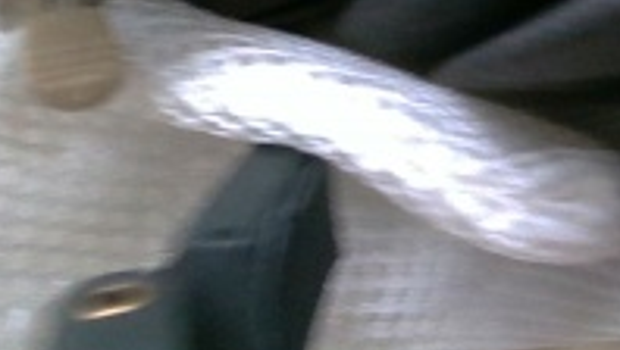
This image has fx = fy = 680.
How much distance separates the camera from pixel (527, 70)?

7.8 centimeters

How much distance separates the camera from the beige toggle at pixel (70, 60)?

12.0 centimeters

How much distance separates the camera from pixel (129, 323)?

7.2 centimeters

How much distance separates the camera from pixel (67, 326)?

7.3 centimeters

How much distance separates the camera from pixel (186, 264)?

8.0 centimeters

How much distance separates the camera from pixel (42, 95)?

12.4 centimeters

